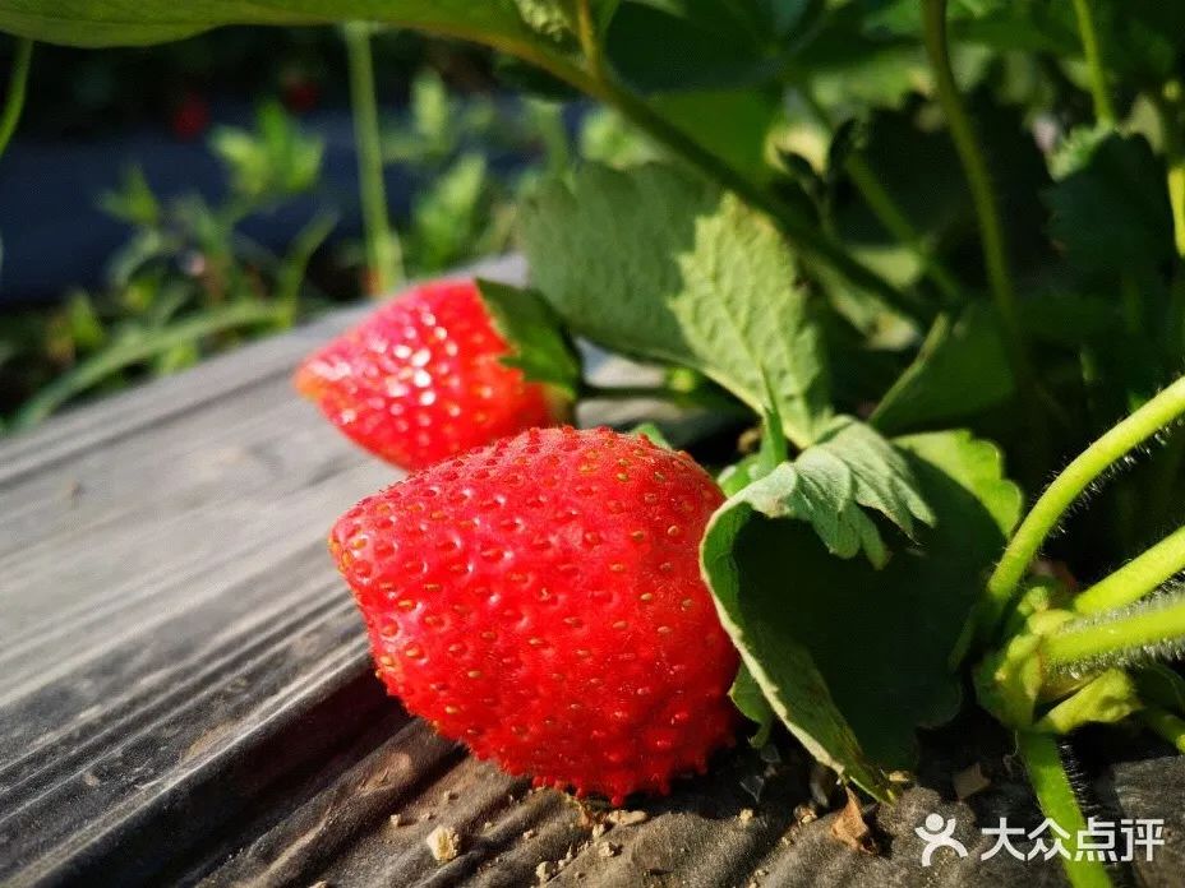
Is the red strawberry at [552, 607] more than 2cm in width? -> yep
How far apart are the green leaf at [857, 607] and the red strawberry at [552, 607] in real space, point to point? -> 2.9cm
